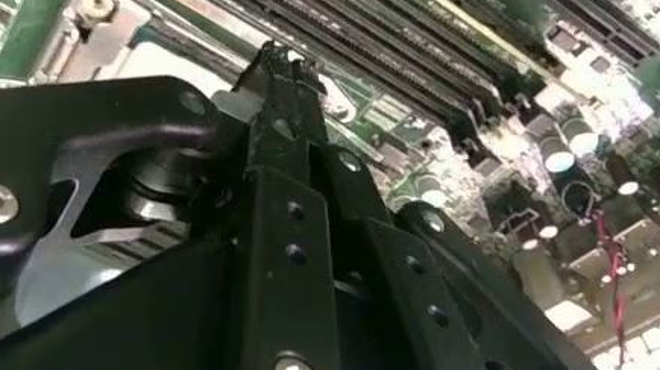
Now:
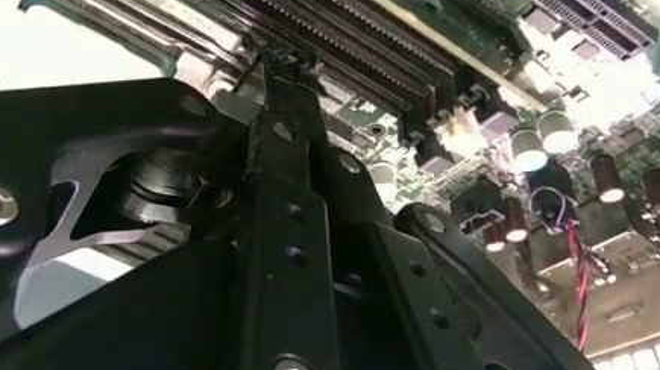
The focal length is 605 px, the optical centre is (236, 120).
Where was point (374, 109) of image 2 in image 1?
[424, 125]
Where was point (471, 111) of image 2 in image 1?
[515, 116]
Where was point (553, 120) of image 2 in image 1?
[576, 125]
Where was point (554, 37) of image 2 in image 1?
[575, 54]
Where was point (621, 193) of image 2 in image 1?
[636, 185]
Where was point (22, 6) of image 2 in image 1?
[130, 44]
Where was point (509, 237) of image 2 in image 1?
[541, 234]
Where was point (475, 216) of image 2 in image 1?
[512, 216]
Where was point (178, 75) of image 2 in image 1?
hidden
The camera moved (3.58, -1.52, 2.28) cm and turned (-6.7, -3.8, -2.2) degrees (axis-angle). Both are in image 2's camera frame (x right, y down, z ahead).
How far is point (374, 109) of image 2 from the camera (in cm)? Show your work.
Same point in image 1: (424, 125)
Lens distortion: small
With the camera's turn undone = (424, 125) rotated by (6.7, 3.8, 2.2) degrees = (471, 62)
Disparity in x = 471 − 374 = 97 px
Pixels from centre = 471 − 236 = 235 px
Depth = (focal length × move right − pixels from centre × move ahead) / disparity = (605 × 3.58 − 235 × 2.28) / 97 = (2165.9 − 535.8) / 97 = 1630.1 / 97 = 16.8 cm
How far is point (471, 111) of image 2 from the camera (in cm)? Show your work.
Same point in image 1: (515, 116)
Lens distortion: small
With the camera's turn undone = (515, 116) rotated by (6.7, 3.8, 2.2) degrees = (569, 56)
Disparity in x = 569 − 471 = 98 px
Pixels from centre = 569 − 236 = 333 px
Depth = (focal length × move right − pixels from centre × move ahead) / disparity = (605 × 3.58 − 333 × 2.28) / 98 = (2165.9 − 759.24) / 98 = 1406.66 / 98 = 14.4 cm
